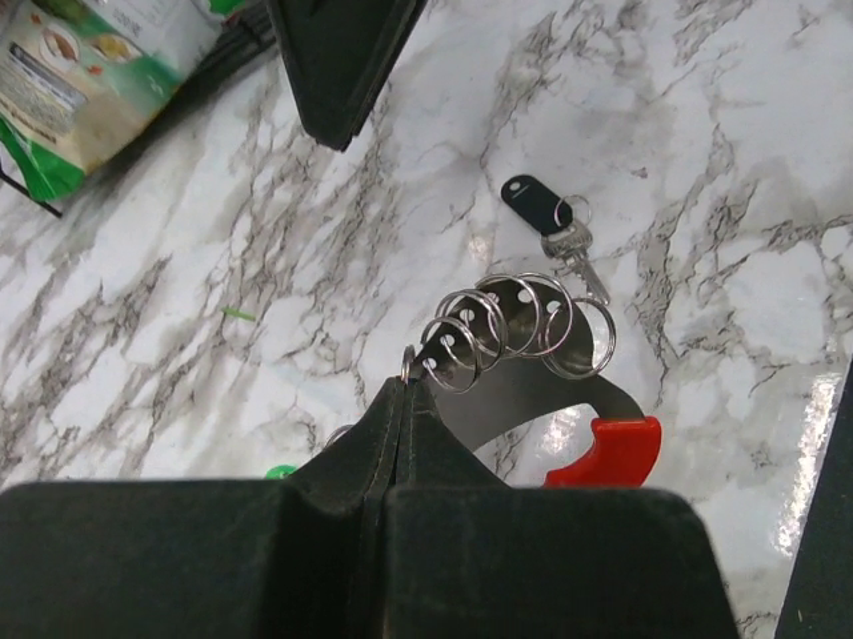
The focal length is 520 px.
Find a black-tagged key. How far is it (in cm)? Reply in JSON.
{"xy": [540, 207], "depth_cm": 27.8}
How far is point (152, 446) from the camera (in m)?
0.288
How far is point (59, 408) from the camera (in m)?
0.322
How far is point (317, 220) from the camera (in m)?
0.328
